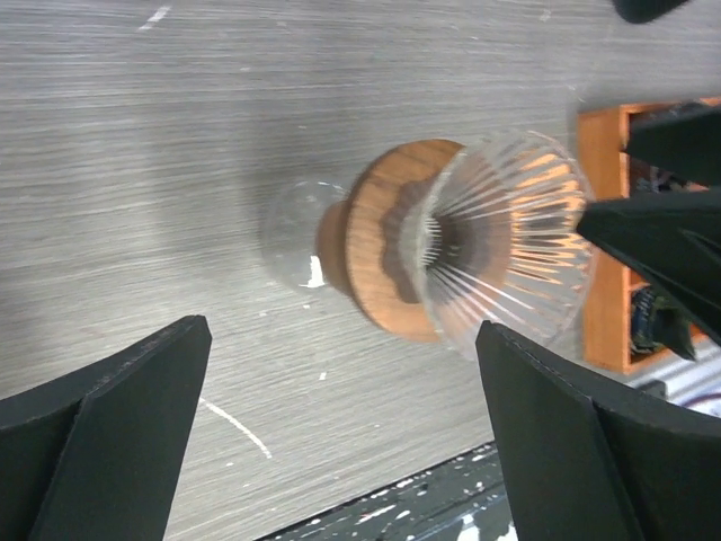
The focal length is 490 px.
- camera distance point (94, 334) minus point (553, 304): 0.07 meters
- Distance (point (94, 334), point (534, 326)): 0.26 meters
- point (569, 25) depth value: 0.46 meters
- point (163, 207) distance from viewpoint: 0.31 meters
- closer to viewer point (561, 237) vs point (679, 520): point (679, 520)
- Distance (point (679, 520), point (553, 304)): 0.17 meters
